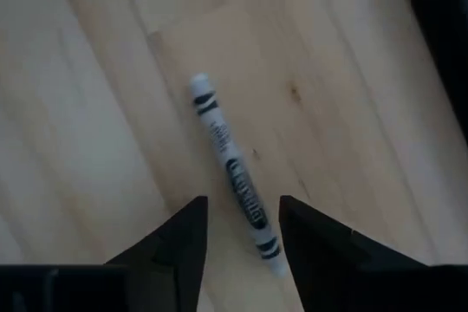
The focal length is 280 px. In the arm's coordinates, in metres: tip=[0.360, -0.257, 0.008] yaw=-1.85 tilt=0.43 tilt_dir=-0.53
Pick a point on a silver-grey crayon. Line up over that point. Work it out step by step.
Silver-grey crayon: at (234, 174)
Going straight down, the gripper lands at: (243, 203)
Error right in the image ≈ -0.004 m
Error up in the image ≈ 0.012 m
Image right, in the arm's axes = (cos(yaw), sin(yaw)) = (cos(-1.85), sin(-1.85)) = (-0.276, -0.961)
Image up, in the arm's axes = (-sin(yaw), cos(yaw)) = (0.961, -0.276)
Move = error right × image right + error up × image up = -0.004 × (-0.276, -0.961) + 0.012 × (0.961, -0.276) = (0.013, 0.001) m
Target = tip + move = (0.360, -0.257) + (0.013, 0.001) = (0.373, -0.256) m
Length of the move = √(0.013² + 0.001²) = 0.013 m
Already lined up (within 0.02 m)? 0.013 < 0.02, so yes
